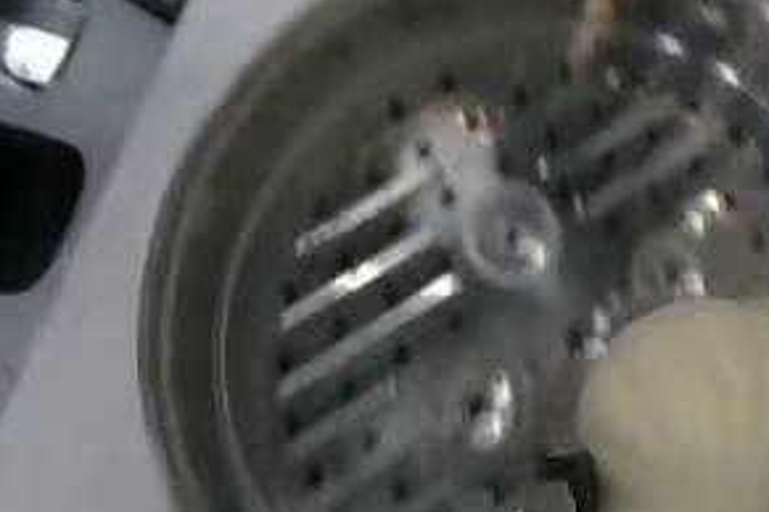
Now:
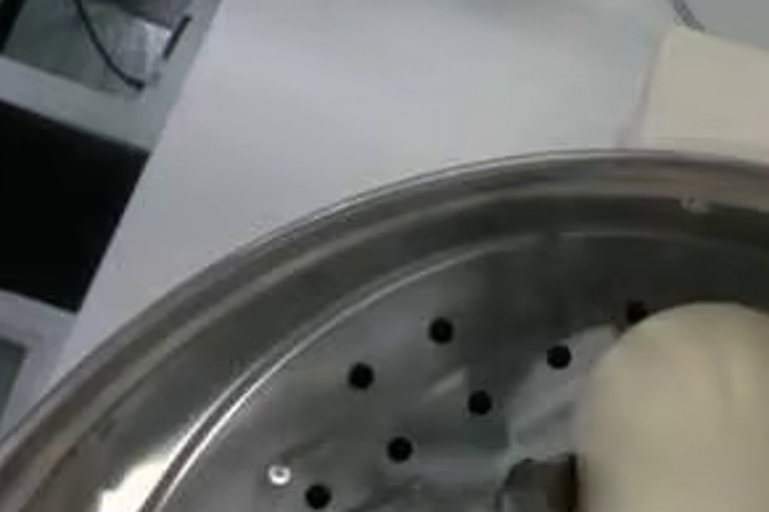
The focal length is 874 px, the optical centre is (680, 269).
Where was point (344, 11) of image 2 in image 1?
out of view
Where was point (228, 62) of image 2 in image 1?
out of view
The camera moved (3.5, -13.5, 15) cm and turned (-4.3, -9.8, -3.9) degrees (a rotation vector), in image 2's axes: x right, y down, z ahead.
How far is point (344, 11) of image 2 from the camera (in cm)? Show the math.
Match in image 1: out of view, so can't triangulate
Depth by eye ≈ 40.1 cm
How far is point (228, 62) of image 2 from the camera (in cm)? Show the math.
Match in image 1: out of view, so can't triangulate
Depth by eye ≈ 39.6 cm
